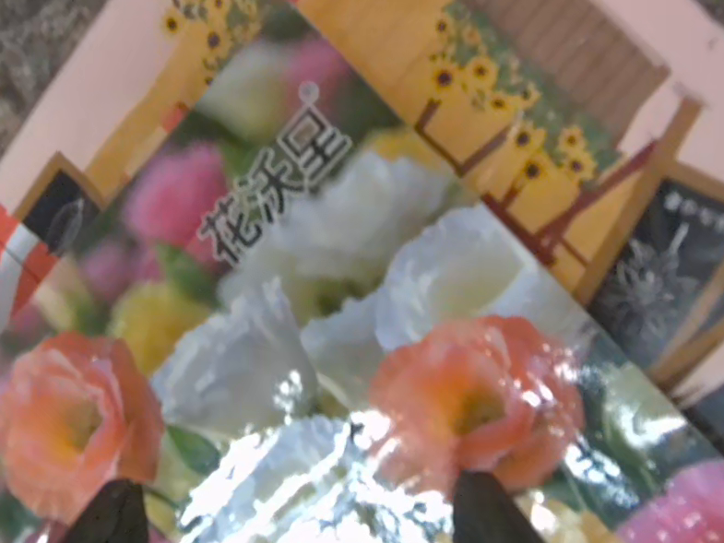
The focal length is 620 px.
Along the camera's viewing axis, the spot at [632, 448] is 4 inches out.
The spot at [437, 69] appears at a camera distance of 4 inches.
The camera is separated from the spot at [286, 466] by 4 inches.
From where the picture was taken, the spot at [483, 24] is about 4 inches away.
